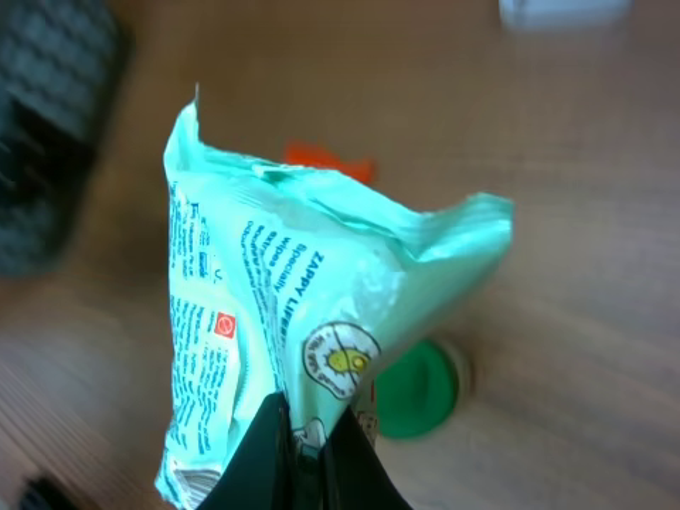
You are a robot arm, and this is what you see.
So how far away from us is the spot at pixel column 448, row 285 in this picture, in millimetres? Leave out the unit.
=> 90
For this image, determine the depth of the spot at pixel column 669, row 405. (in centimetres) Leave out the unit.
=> 29.9
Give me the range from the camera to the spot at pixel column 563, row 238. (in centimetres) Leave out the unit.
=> 33.8
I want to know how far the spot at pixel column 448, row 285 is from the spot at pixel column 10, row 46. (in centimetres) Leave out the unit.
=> 53.0
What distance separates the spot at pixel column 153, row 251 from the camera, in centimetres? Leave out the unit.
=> 49.7
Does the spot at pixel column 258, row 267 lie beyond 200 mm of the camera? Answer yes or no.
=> No.
